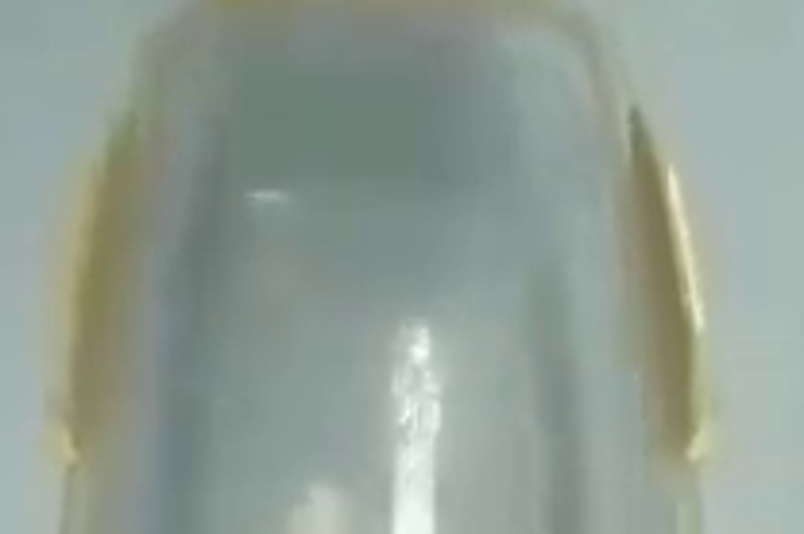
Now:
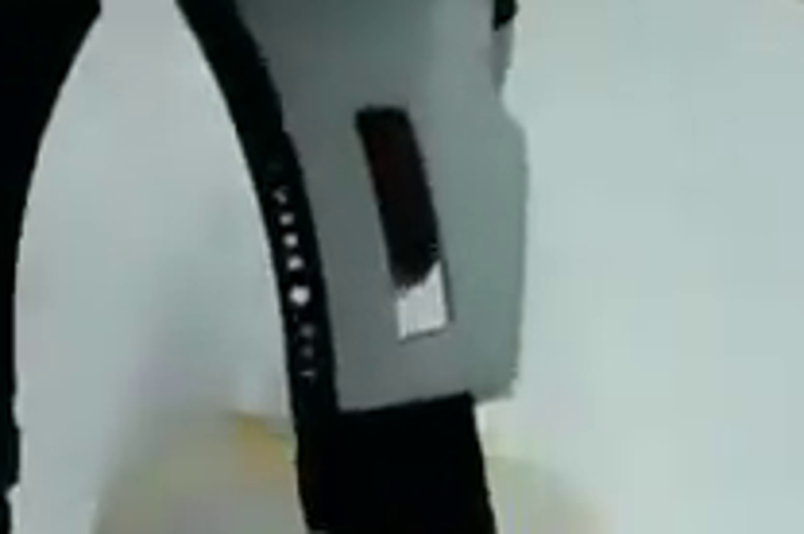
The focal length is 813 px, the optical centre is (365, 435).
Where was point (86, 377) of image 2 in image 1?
[70, 56]
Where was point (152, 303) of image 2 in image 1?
out of view
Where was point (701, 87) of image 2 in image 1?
out of view
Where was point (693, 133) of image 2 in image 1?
out of view
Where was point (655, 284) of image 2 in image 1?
out of view
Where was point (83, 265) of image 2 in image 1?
out of view
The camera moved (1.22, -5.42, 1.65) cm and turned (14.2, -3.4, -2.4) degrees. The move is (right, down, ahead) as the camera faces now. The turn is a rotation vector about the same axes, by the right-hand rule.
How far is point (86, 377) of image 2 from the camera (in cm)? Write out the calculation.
Match in image 1: (70, 56)
Lens distortion: too large to triangulate
Estimated depth: about 28.2 cm
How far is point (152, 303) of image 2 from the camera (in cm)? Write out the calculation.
Match in image 1: out of view, so can't triangulate
Estimated depth: about 30.4 cm
